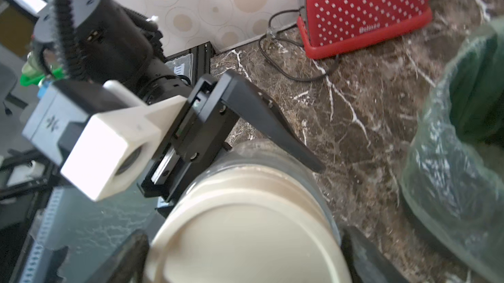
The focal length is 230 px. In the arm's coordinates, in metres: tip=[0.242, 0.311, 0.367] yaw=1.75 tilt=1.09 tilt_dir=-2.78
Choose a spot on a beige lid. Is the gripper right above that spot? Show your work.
Beige lid: pixel (244, 253)
Spot straight below the gripper: (245, 240)
Gap right in the image ~ 0.001 m
Gap up in the image ~ -0.004 m
Image right, in the arm's axes = (cos(yaw), sin(yaw)) = (cos(1.75), sin(1.75)) = (-0.178, 0.984)
Image up, in the arm's axes = (-sin(yaw), cos(yaw)) = (-0.984, -0.178)
Move = gap right * image right + gap up * image up = 0.001 * (-0.178, 0.984) + (-0.004) * (-0.984, -0.178) = (0.004, 0.002) m
New position = tip + move = (0.242, 0.311) + (0.004, 0.002) = (0.246, 0.313) m
Distance to move = sqrt(0.004**2 + 0.002**2) = 0.004 m
Lined up (within 0.02 m)? 0.004 < 0.02, so yes
